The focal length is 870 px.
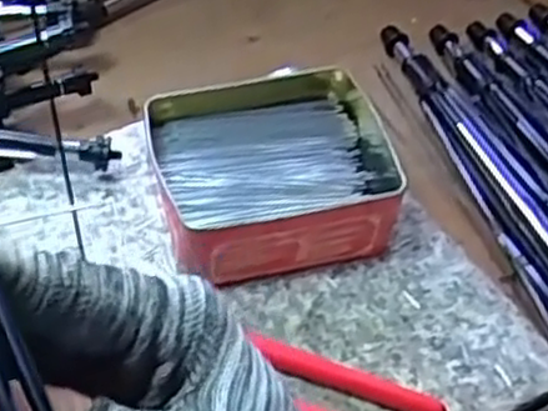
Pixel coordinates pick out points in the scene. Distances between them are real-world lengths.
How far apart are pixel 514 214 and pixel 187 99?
19.4cm

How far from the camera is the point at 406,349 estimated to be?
445mm

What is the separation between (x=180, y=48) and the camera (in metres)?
0.62

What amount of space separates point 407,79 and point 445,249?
0.16 m

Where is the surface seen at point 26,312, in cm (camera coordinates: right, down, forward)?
(-5.6, 2.4, 19.3)

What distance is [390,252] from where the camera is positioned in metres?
0.48

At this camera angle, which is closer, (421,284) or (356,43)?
(421,284)

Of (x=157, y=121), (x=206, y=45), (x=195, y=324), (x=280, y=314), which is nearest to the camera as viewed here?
(x=195, y=324)

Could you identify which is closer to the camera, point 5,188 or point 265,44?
point 5,188

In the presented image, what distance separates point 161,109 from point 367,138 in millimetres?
116

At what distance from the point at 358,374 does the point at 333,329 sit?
1.20 inches

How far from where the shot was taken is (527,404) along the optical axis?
0.43m

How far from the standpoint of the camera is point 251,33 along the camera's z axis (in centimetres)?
64.5

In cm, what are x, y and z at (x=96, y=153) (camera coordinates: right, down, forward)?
(-9.9, -2.9, 48.4)

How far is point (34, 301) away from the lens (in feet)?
0.63

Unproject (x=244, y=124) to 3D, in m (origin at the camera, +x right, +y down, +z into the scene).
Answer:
(-0.018, -0.045, 0.504)

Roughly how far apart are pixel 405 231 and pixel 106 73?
232 mm

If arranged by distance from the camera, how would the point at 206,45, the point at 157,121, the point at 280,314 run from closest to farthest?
the point at 280,314 → the point at 157,121 → the point at 206,45

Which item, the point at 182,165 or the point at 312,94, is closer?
the point at 182,165

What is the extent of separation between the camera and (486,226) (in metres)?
0.52

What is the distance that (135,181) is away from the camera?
1.639 feet

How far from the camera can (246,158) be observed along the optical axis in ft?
1.59

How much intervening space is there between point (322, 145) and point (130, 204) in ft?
0.37
